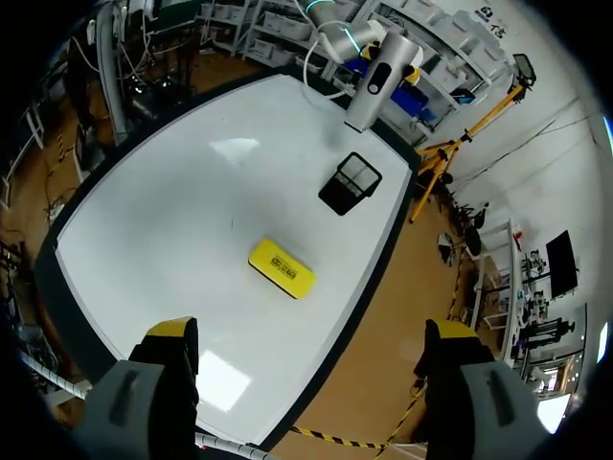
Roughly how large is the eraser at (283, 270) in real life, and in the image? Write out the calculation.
True size ≈ 11.5 cm
Edge pixels: (253, 247), (311, 291)
Size in the image = √((311 − 253)² + (291 − 247)²) = 73 px
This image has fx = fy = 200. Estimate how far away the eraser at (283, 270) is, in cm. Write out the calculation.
Distance = focal length × true size ÷ size in the image = 200 × 11.5 ÷ 73 = 31.5 cm
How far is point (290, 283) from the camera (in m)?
0.313
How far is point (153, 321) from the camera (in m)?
0.228
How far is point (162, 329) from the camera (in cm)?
6.8
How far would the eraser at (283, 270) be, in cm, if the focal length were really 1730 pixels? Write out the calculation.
Distance = focal length × true size ÷ size in the image = 1730 × 11.5 ÷ 73 = 272.5 cm
